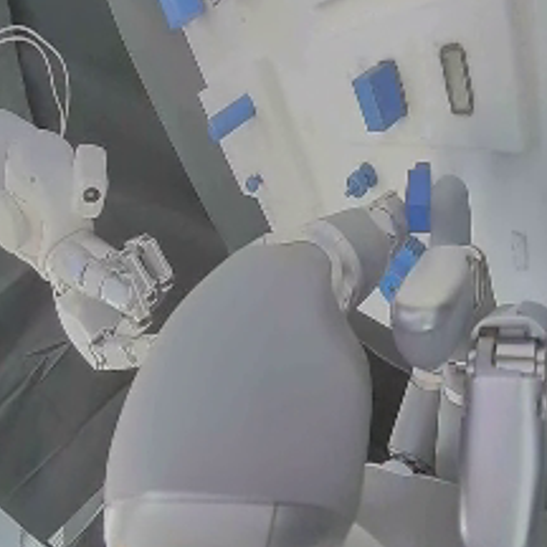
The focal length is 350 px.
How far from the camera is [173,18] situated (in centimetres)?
26.3

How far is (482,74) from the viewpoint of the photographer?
3.99 inches

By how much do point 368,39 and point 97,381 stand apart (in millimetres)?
1265

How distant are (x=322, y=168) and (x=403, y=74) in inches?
4.80

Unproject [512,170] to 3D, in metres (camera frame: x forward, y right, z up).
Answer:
(0.117, 0.099, 0.036)

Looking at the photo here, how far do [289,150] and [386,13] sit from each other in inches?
5.40

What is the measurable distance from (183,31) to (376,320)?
1.072 feet

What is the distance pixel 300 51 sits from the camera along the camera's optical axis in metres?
0.199

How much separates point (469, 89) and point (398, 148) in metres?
0.063

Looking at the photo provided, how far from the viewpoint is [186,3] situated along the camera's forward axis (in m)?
0.257

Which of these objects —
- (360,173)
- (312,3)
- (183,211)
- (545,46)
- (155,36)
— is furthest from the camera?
(183,211)

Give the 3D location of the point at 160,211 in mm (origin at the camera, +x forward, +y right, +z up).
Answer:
(1189, -397, 169)

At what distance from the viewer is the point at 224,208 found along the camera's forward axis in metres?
0.629

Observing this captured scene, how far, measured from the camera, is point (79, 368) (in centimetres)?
111.0

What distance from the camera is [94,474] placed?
1175mm

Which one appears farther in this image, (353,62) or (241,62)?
(241,62)

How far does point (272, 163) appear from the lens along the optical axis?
29.5 centimetres

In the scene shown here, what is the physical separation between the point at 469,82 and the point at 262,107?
0.578 ft

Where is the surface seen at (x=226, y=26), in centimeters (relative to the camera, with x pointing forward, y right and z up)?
(25.9, -4.6, 16.0)

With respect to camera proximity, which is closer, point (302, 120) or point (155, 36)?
point (302, 120)

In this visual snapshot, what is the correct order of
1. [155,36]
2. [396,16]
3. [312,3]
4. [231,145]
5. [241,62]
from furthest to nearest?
[155,36] → [231,145] → [241,62] → [312,3] → [396,16]

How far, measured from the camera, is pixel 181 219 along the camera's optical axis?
1.234m

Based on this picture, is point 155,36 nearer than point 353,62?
No
